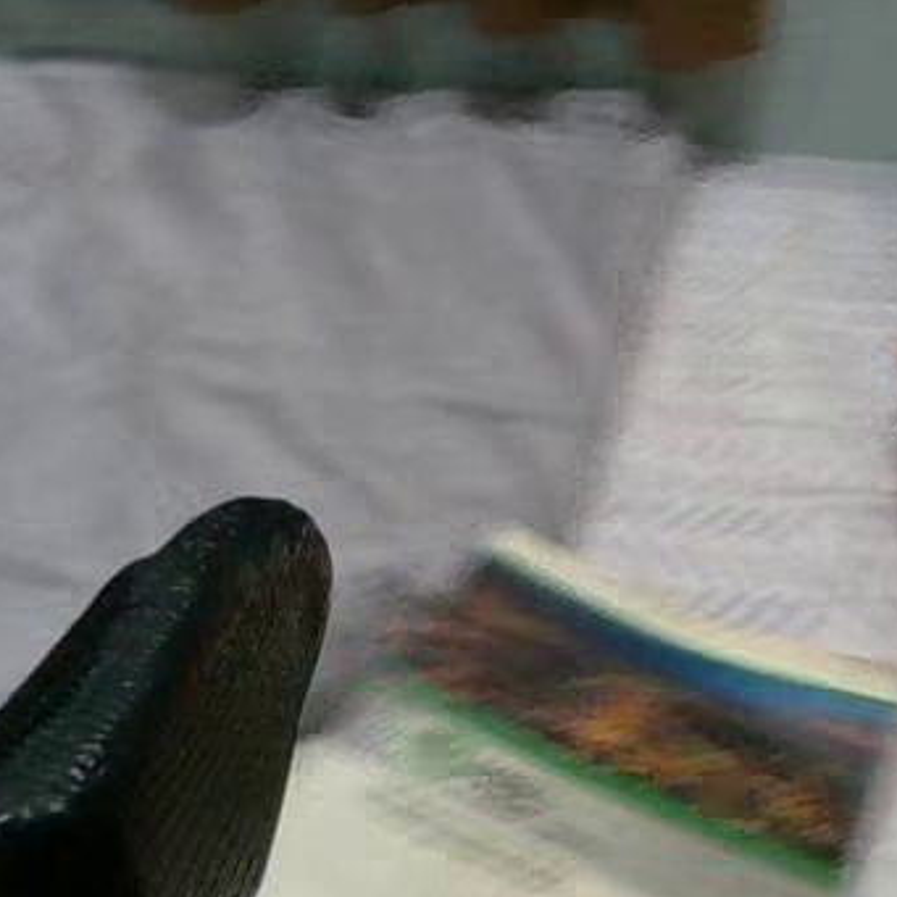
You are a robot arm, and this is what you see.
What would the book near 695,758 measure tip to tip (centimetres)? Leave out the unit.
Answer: 19.8
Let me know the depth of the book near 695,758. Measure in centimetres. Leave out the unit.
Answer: 42.2
